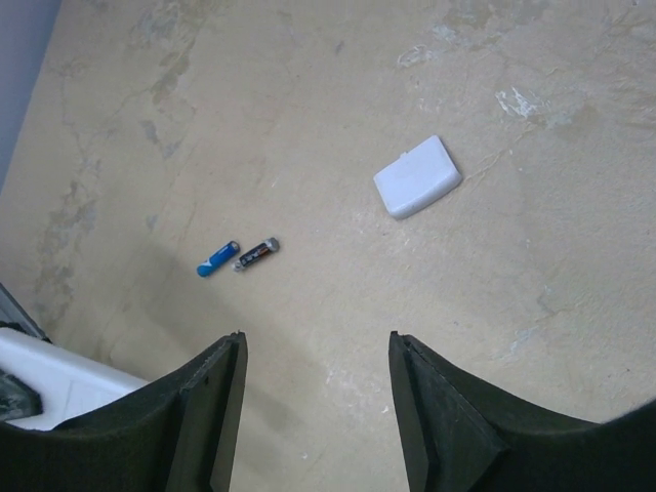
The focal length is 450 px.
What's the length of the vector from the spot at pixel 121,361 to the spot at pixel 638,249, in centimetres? approximately 41.7 cm
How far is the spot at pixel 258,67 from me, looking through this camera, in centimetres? approximately 37.0 cm
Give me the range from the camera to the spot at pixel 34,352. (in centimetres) approximately 25.7 cm
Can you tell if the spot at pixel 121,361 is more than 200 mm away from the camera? yes
